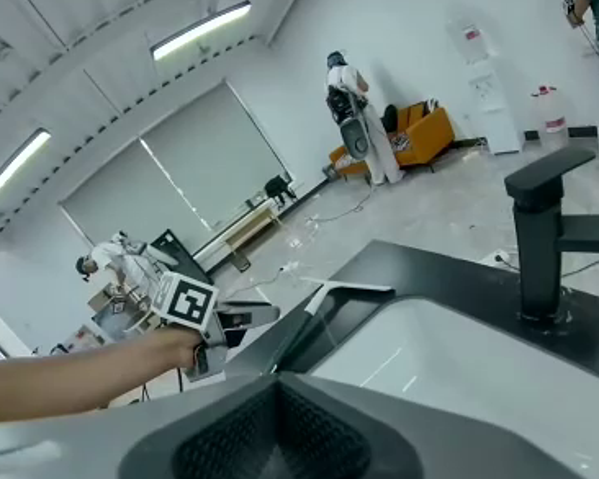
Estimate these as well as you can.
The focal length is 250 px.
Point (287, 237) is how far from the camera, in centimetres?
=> about 352.9 centimetres
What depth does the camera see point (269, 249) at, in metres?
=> about 3.551 metres
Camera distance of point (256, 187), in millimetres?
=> about 4398 millimetres
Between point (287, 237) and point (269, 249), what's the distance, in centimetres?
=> about 31.1 centimetres
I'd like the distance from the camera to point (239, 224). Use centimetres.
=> about 395.9 centimetres
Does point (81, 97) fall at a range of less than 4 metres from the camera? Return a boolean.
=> true
